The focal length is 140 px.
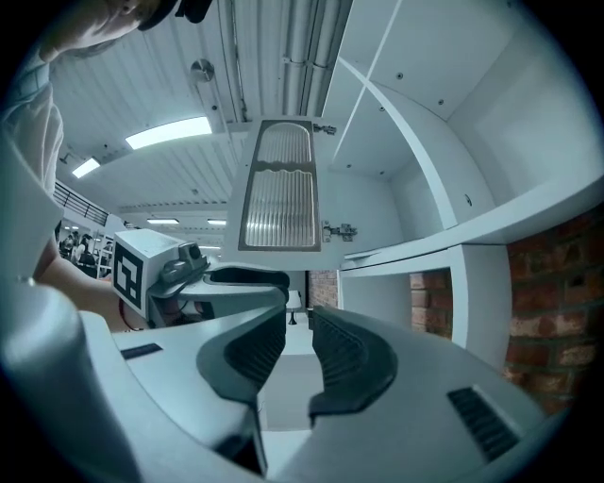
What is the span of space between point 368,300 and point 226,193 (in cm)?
314.7

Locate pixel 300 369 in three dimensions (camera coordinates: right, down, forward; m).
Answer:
(0.000, 0.839, 0.731)

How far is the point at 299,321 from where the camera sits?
149.4 centimetres

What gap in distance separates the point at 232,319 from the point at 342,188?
439 millimetres

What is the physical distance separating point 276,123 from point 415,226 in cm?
65.4

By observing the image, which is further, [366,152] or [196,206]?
[196,206]

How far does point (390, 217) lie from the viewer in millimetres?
422

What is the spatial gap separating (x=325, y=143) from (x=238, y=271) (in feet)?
1.753

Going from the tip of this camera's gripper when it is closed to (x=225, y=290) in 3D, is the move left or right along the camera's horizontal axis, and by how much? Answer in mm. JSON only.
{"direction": "left", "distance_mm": 61}

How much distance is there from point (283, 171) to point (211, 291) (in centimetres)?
41.3

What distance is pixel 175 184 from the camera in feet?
7.316

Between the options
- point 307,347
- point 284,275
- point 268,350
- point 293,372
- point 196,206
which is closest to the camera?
point 268,350

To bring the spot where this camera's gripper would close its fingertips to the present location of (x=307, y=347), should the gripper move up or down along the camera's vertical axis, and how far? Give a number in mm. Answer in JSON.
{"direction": "down", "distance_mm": 710}

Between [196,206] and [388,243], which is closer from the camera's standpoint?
[388,243]

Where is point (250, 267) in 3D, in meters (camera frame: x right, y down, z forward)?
(-0.066, 0.038, 0.180)

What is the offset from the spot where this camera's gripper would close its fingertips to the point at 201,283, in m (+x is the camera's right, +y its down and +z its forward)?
(-0.091, -0.009, 0.016)

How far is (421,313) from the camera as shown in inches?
14.28

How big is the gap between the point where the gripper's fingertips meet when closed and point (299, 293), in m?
1.534

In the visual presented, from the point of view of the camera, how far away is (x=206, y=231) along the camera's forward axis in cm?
381.9

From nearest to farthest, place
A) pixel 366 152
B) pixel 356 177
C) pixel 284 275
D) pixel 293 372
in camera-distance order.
pixel 284 275, pixel 366 152, pixel 356 177, pixel 293 372

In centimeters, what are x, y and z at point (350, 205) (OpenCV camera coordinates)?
(14.9, -10.1, 40.9)

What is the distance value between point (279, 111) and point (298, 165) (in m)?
1.448

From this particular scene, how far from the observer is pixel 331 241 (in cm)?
36.8

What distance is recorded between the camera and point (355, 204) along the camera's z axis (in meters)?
0.412

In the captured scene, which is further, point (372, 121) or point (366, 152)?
point (366, 152)

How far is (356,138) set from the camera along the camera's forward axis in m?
0.317

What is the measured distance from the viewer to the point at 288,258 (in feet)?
1.143
